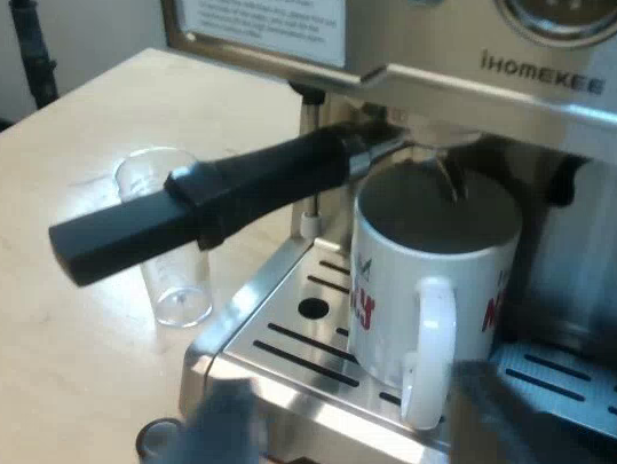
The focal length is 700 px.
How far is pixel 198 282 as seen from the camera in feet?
1.523

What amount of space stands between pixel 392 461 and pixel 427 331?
0.282 feet

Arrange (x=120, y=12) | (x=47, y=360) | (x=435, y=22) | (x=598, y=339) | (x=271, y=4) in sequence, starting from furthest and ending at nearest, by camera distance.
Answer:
1. (x=120, y=12)
2. (x=47, y=360)
3. (x=598, y=339)
4. (x=271, y=4)
5. (x=435, y=22)

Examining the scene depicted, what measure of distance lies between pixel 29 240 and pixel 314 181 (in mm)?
347

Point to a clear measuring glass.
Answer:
(180, 285)

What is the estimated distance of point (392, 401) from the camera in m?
0.357

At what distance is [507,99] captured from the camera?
0.758ft

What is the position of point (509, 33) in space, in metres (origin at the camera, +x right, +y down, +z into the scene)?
(0.063, -0.062, 0.220)

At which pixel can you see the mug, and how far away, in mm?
(435, 283), 308 mm

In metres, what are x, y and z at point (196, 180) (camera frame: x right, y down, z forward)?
(-0.041, -0.019, 0.263)

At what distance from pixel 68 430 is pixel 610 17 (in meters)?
0.357

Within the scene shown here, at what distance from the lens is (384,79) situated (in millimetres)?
249

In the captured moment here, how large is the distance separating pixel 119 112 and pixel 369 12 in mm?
518

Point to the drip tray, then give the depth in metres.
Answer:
(309, 352), 0.384 metres

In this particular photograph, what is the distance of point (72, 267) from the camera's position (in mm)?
241

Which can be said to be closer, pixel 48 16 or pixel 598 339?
pixel 598 339

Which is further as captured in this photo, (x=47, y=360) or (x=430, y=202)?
(x=47, y=360)

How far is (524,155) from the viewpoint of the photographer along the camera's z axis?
0.347 m

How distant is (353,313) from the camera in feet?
1.195

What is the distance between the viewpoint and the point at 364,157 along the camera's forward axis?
0.957ft
